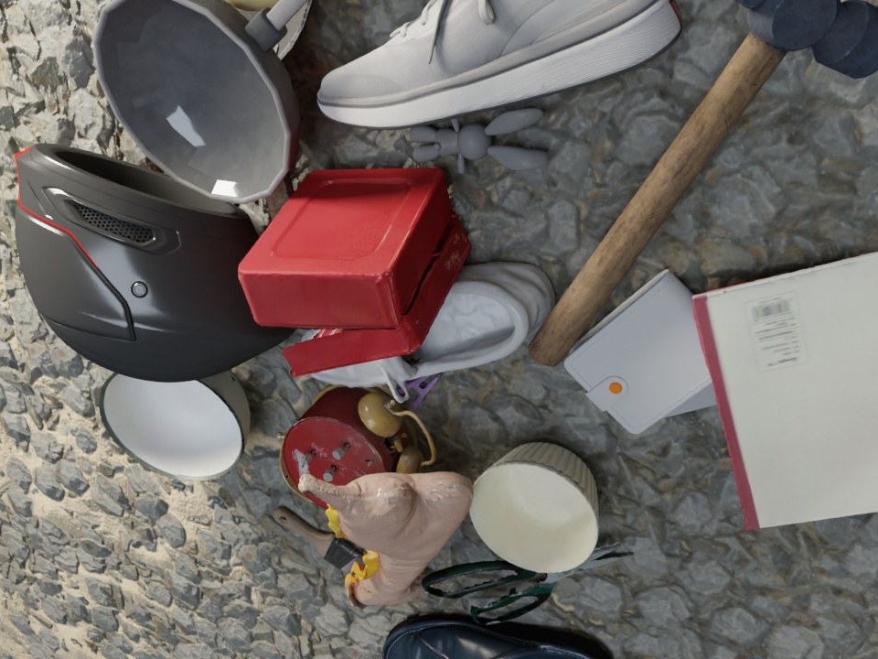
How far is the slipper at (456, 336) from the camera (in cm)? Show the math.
Edges: (352, 387), (530, 264)
Physical size parallel to the image plane ≈ 18.8 cm
Apparent size = √((530 - 352)² + (387 - 264)²) = 216 px
Focal length ≈ 840 px
Distance = focal length × physical size / apparent size = 840 × 18.8 / 216 = 73.1 cm
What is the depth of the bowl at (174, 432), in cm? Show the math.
Edges: (100, 416), (250, 416)
Physical size parallel to the image plane ≈ 15.3 cm
Apparent size = 250 - 100 = 150 px
Distance = focal length × physical size / apparent size = 840 × 15.3 / 150 = 85.7 cm
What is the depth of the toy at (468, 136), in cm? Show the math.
Edges: (406, 136), (543, 115)
Physical size parallel to the image plane ≈ 10.6 cm
Apparent size = √((543 - 406)² + (136 - 115)²) = 139 px
Distance = focal length × physical size / apparent size = 840 × 10.6 / 139 = 64.1 cm
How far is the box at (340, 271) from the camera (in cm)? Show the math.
Edges: (237, 268), (461, 268)
Physical size parallel to the image plane ≈ 17.3 cm
Apparent size = 461 - 237 = 224 px
Distance = focal length × physical size / apparent size = 840 × 17.3 / 224 = 64.9 cm
